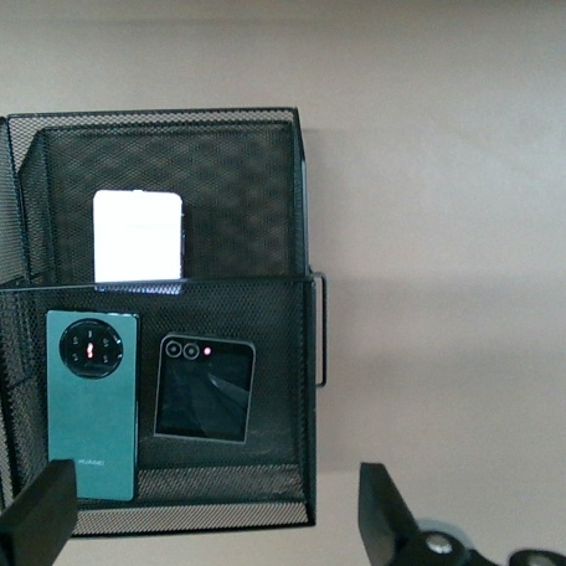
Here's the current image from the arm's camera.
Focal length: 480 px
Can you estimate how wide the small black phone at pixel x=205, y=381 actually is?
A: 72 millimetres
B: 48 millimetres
A
